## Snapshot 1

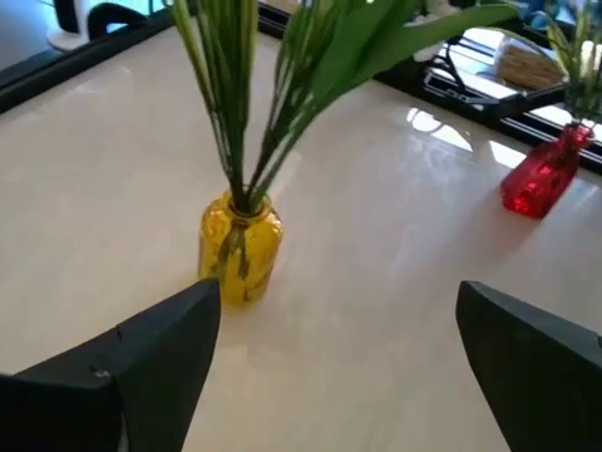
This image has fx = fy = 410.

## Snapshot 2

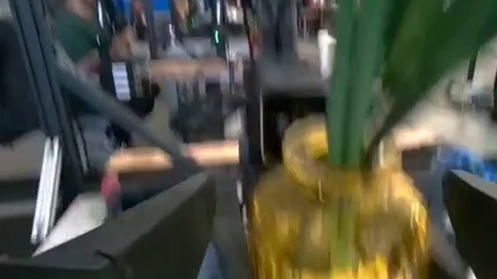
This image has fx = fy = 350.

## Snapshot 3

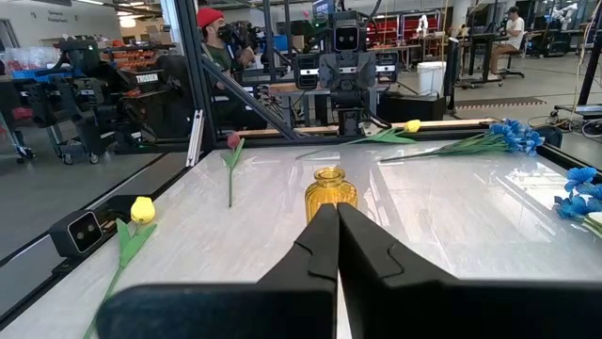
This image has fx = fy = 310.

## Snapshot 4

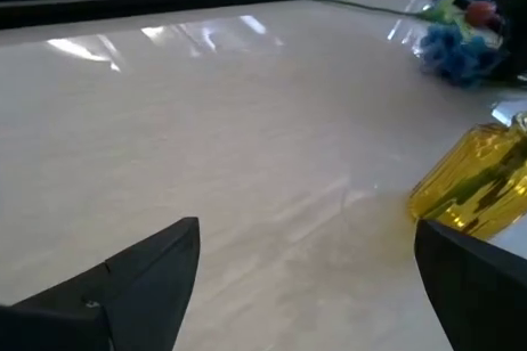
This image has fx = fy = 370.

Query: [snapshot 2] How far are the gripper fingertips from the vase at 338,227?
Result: 1.1 cm
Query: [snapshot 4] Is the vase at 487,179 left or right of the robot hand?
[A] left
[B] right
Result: [B] right
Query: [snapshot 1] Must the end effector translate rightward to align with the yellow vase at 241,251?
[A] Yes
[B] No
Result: [B] No
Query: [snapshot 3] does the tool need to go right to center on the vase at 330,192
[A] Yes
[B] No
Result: [A] Yes
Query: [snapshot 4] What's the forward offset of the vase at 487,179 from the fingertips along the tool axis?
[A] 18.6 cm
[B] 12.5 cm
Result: [B] 12.5 cm
